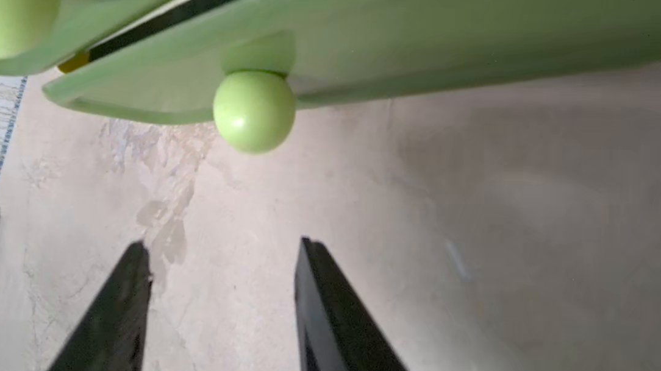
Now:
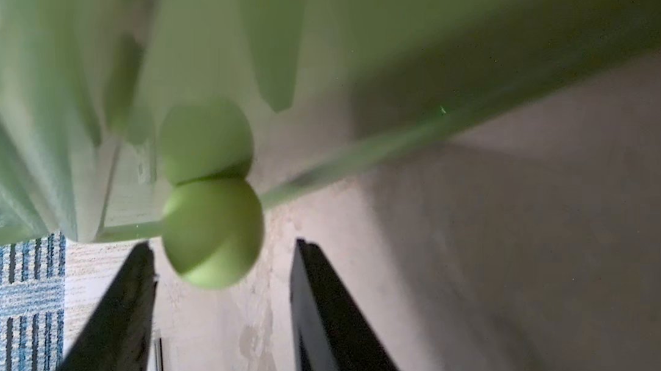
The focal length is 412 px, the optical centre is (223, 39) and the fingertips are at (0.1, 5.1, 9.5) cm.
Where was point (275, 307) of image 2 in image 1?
[200, 187]
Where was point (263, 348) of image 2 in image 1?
[172, 217]
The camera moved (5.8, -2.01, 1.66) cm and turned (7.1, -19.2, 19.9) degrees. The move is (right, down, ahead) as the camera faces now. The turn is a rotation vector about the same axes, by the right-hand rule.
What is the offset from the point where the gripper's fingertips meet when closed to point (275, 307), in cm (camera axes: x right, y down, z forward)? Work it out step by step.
Same point in image 1: (200, 187)
Lens distortion: small
Without the rotation = (200, 187) rotated by (-7.1, 19.2, -19.9) degrees = (410, 232)
Shift in x = 410 - 275 = 135 px
Pixels from centre = 410 - 223 = 187 px
Depth = (focal length × move right - pixels from centre × move ahead) / shift = (412 × 5.8 - 187 × 1.66) / 135 = (2389.6 - 310.42) / 135 = 2079.18 / 135 = 15.4 cm
Right of the camera ≈ 2.0 cm
Down from the camera ≈ 9.4 cm
Offset = (right, down, depth) - fingertips = (2.0, 9.4, 15.4) - (0.1, 5.1, 9.5) = (1.9, 4.3, 5.9) cm
Would the fingertips close on that exact spot? no
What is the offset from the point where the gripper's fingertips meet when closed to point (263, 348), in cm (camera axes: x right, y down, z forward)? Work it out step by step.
Same point in image 1: (172, 217)
Lens distortion: small
Without the rotation = (172, 217) rotated by (-7.1, 19.2, -19.9) degrees = (392, 272)
Shift in x = 392 - 263 = 129 px
Pixels from centre = 392 - 223 = 169 px
Depth = (focal length × move right - pixels from centre × move ahead) / shift = (412 × 5.8 - 169 × 1.66) / 129 = (2389.6 - 280.54) / 129 = 2109.06 / 129 = 16.3 cm
Right of the camera ≈ 1.6 cm
Down from the camera ≈ 11.4 cm
Offset = (right, down, depth) - fingertips = (1.6, 11.4, 16.3) - (0.1, 5.1, 9.5) = (1.5, 6.3, 6.8) cm
Would the fingertips close on that exact spot? no
